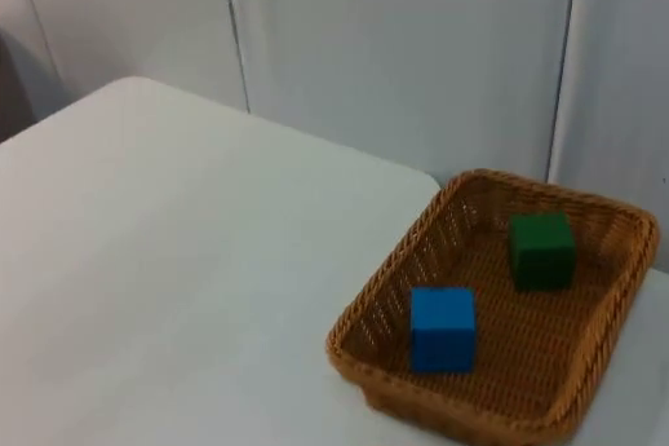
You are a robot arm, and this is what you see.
If each had a box made to fit it snugly and you swapped their boxes, which would rattle around loosely, the wicker basket located at [545, 343] or the blue cube located at [444, 339]? Answer in JSON. Answer: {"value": "the blue cube"}
If a gripper is opened to exactly fit the wicker basket located at [545, 343] and then used on the blue cube located at [444, 339], would the opening be too wide or too narrow? Answer in JSON. Answer: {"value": "too wide"}
Compared with the spot now at the image centre, does the green cube located at [541, 242] slip out of the picture later or earlier when the camera turns left? Answer in JSON. Answer: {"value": "earlier"}
Which side of centre, right or left, is the only one the blue cube located at [444, 339] is absent from? Answer in JSON. Answer: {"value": "left"}
Is the left half of the image free of the blue cube located at [444, 339]? Answer in JSON. Answer: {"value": "yes"}
